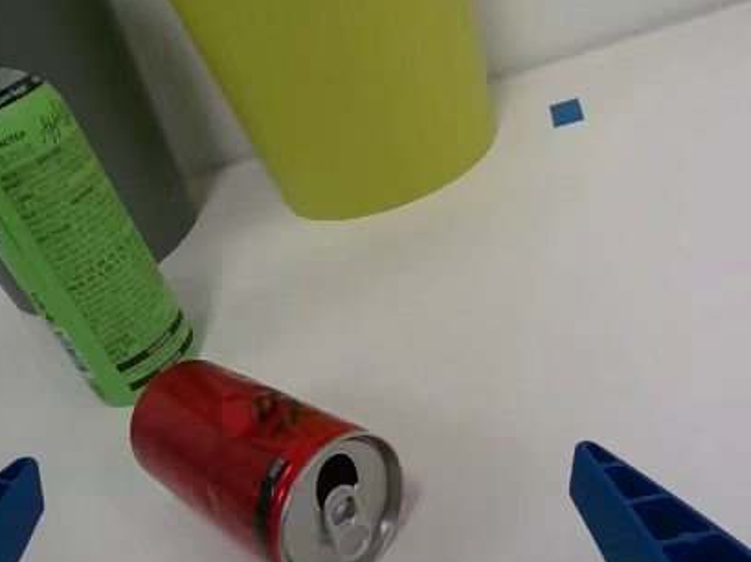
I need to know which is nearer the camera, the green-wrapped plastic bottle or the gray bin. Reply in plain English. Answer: The green-wrapped plastic bottle, by the look of it.
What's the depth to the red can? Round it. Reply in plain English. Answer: 23 cm or so.
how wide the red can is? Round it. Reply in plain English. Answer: Maybe 5 cm.
